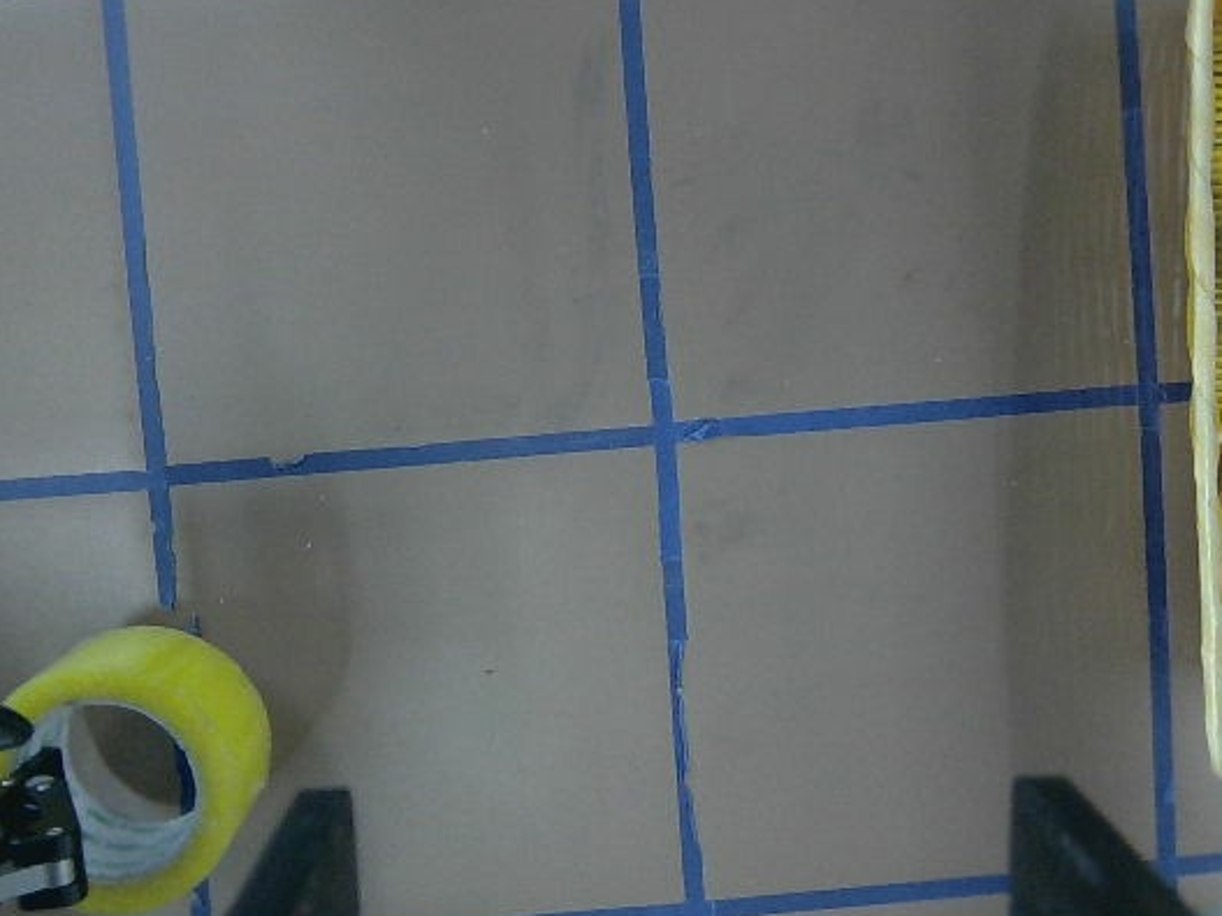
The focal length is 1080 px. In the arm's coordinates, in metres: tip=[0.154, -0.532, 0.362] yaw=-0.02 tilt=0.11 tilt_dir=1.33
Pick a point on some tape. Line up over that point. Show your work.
Tape: at (161, 673)
Going straight down, the gripper lands at: (610, 544)
Error right in the image ≈ -0.195 m
Error up in the image ≈ -0.044 m
Image right, in the arm's axes = (cos(yaw), sin(yaw)) = (cos(-0.02), sin(-0.02)) = (1.000, -0.020)
Image up, in the arm's axes = (-sin(yaw), cos(yaw)) = (0.020, 1.000)
Move = error right * image right + error up * image up = -0.195 * (1.000, -0.020) + (-0.044) * (0.020, 1.000) = (-0.196, -0.040) m
Target = tip + move = (0.154, -0.532) + (-0.196, -0.040) = (-0.042, -0.572) m
Distance to move = sqrt((-0.196)^2 + (-0.040)^2) = 0.200 m
Already lined up (within 0.02 m)? 0.200 >= 0.02, so no
